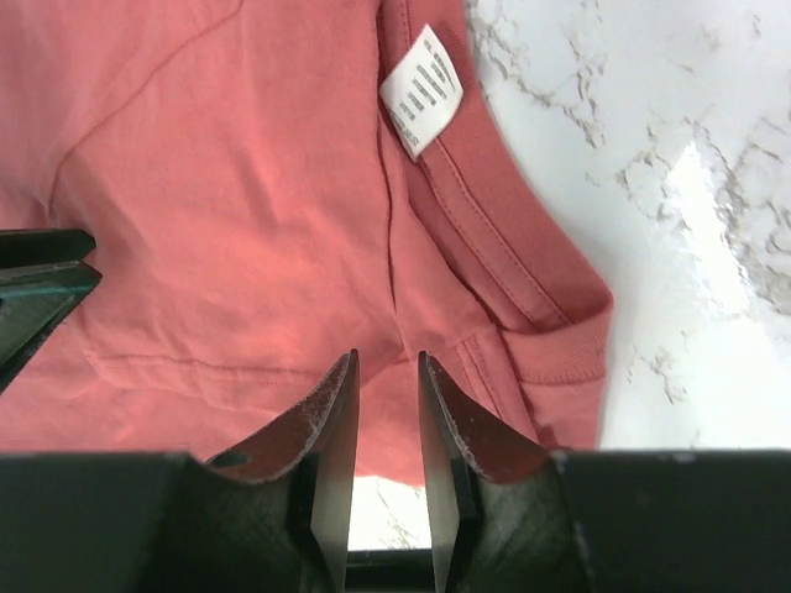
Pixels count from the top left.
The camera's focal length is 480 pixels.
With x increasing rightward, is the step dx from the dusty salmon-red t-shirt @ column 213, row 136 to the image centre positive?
yes
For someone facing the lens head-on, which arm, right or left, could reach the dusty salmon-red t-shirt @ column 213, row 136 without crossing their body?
right
